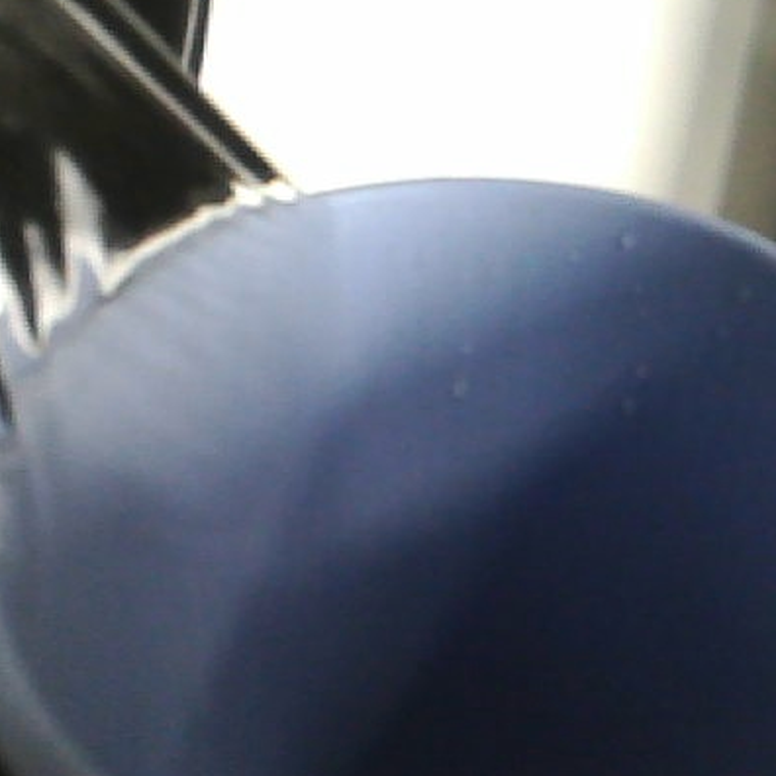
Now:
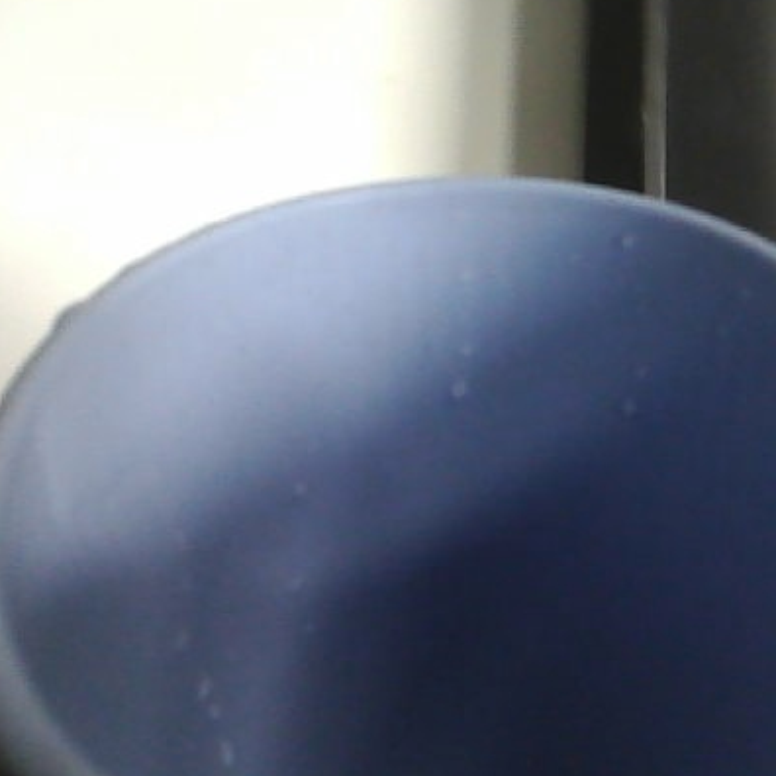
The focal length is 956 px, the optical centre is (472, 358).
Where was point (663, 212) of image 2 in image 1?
on the gripper
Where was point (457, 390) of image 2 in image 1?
moved
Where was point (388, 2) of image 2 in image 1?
[620, 137]
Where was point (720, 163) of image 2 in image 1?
out of view
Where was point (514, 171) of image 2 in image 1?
hidden
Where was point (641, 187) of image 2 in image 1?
out of view
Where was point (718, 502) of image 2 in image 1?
on the gripper
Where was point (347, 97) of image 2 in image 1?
hidden
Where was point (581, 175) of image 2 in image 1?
out of view
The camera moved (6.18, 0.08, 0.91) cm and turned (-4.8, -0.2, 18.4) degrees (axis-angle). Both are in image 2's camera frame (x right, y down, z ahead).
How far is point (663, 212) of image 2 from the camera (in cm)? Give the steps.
Same point in image 1: it moves with the camera, so can't triangulate
Estimated depth ≈ 10.0 cm
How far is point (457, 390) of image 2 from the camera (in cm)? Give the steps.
Same point in image 1: it moved, so can't triangulate
Estimated depth ≈ 11.7 cm
